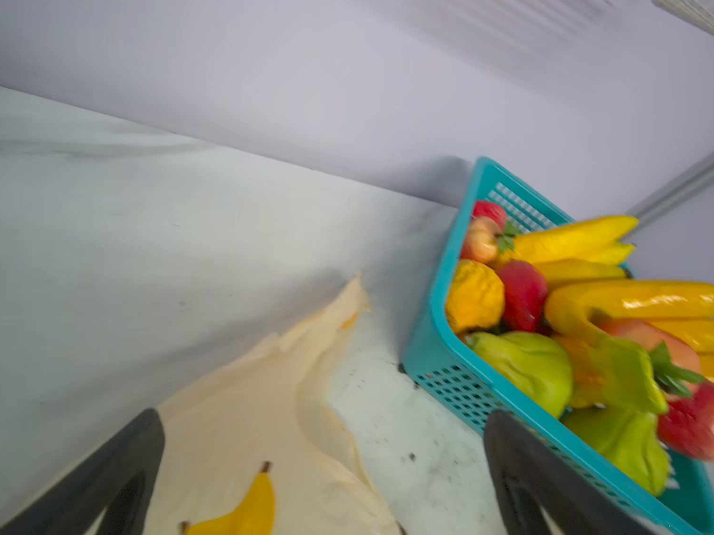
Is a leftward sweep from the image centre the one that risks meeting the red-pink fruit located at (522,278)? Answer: No.
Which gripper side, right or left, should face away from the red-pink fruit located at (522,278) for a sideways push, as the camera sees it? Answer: Left.
